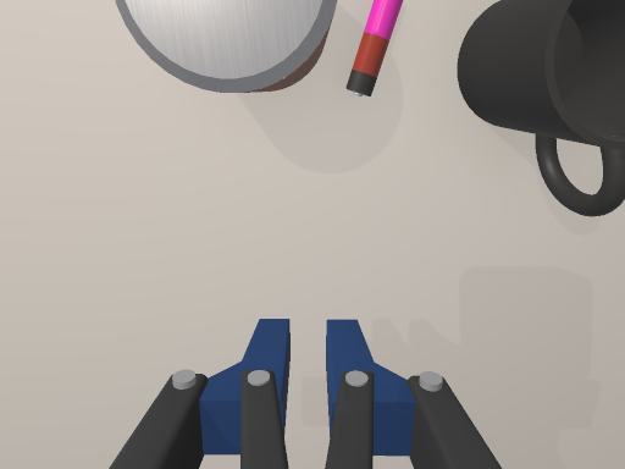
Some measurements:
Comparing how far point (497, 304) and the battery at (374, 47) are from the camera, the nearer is the battery at (374, 47).
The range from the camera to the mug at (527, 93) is 17.5 cm.
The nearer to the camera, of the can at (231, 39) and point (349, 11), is the can at (231, 39).
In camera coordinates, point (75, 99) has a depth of 25.4 cm.
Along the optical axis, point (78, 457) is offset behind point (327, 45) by 8.2 cm.
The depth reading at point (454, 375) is 30.8 cm.
